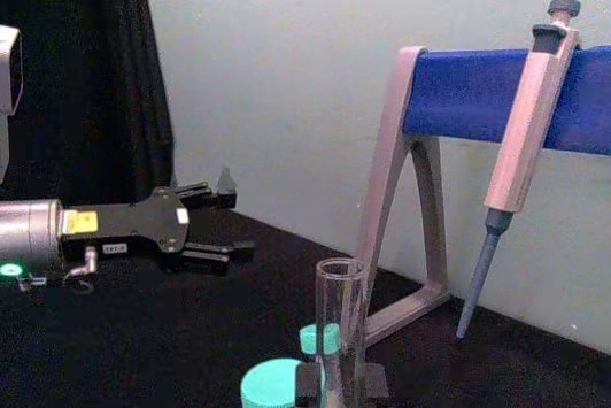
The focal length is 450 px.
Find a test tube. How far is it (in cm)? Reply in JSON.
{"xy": [346, 356], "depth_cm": 13.9}
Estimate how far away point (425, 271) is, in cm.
57.4
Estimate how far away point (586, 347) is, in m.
0.433
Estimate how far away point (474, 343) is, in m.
0.444
